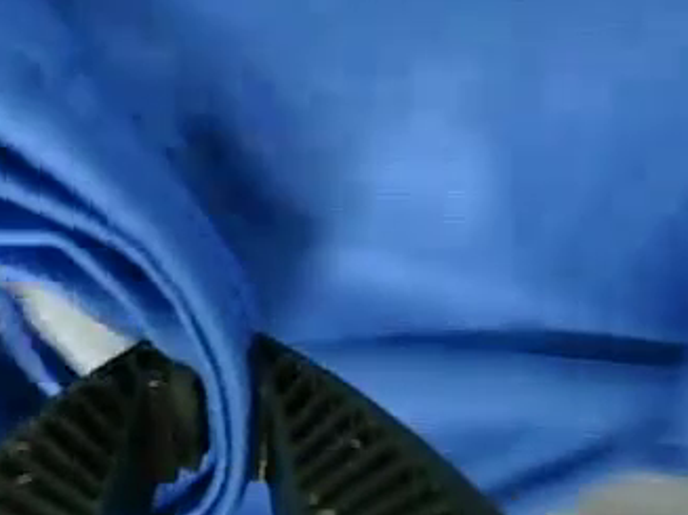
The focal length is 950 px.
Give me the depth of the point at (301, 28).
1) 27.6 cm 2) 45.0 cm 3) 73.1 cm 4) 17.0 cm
4
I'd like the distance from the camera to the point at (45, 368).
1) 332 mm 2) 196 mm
2
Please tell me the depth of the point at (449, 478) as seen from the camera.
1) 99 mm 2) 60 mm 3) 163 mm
1
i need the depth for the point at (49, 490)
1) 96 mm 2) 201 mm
1
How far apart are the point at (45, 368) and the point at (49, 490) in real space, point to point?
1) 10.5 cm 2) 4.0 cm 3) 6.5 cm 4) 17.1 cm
1
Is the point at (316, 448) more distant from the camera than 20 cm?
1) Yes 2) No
2
